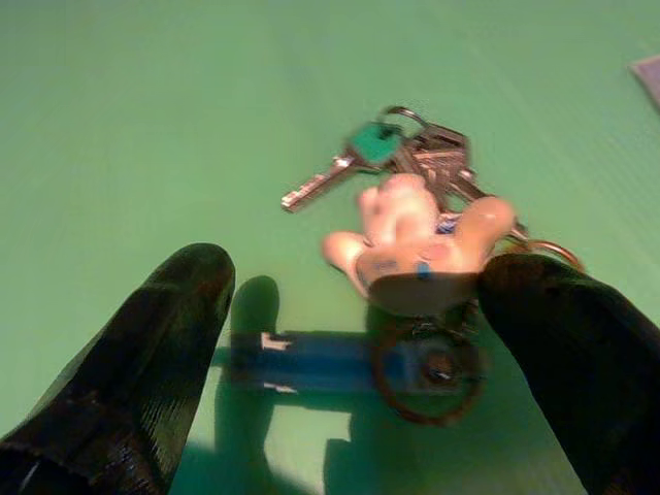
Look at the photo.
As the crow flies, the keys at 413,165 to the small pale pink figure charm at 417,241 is 3.4 cm.
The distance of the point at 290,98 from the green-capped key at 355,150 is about 3.7 cm.
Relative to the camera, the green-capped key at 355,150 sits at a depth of 13.8 cm.
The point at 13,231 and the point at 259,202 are 9.0 cm apart.
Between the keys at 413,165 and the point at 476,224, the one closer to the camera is the point at 476,224.
